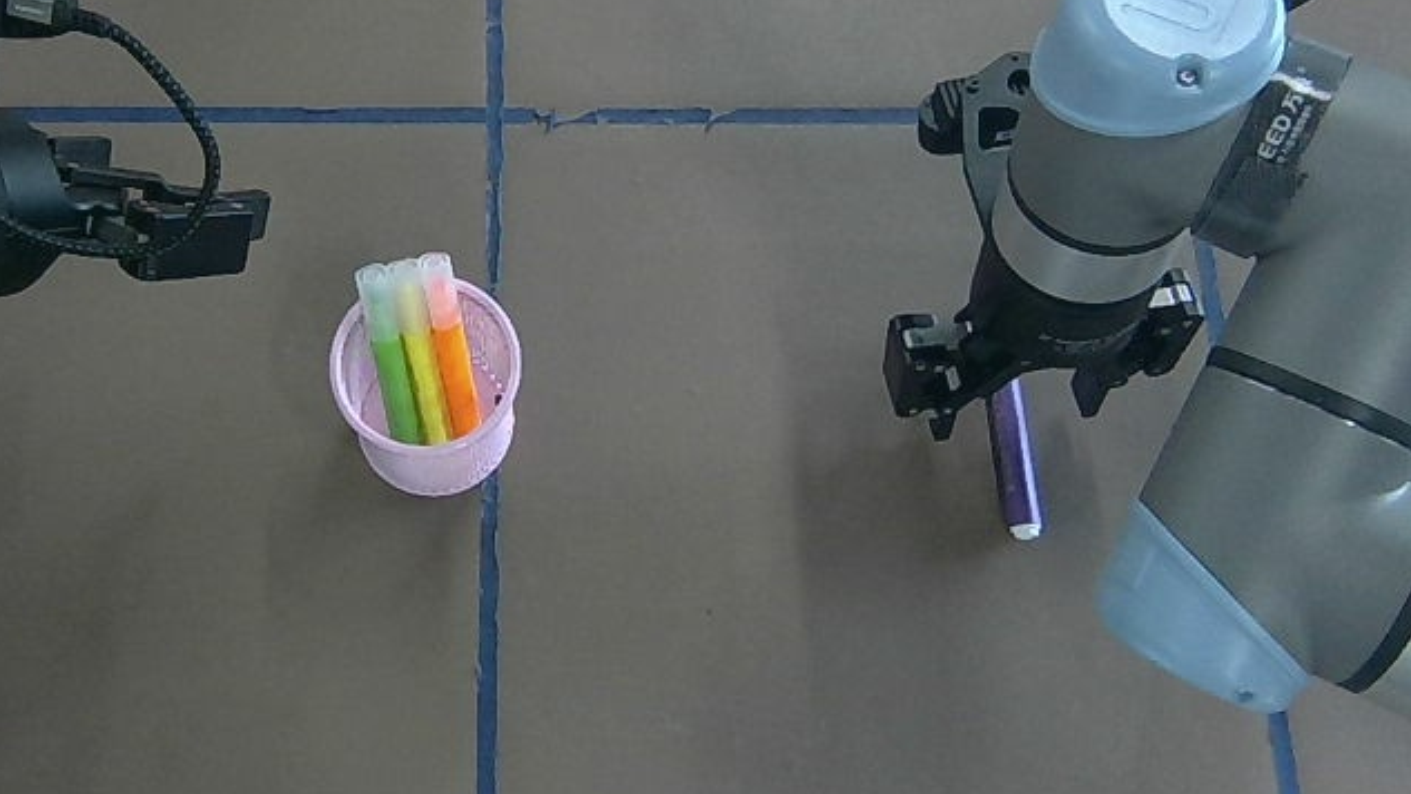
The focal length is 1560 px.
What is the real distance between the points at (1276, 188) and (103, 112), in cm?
62.2
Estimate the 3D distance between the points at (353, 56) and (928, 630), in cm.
45.2
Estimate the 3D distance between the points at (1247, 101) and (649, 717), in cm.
41.7
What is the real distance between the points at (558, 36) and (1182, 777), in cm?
51.7
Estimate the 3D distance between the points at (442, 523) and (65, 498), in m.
0.199
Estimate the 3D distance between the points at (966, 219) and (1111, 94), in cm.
35.0
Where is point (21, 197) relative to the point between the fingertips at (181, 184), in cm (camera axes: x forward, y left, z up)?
-14.2, 2.7, -1.6
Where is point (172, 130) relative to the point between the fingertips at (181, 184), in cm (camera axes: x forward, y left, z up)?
16.7, 4.2, 4.3
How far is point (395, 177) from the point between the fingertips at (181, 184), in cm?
19.2
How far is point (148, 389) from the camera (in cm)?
83.6
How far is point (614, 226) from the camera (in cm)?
87.6
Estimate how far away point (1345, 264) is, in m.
0.528
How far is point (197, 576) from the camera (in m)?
0.805
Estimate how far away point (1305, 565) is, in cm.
52.2
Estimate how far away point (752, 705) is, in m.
0.786
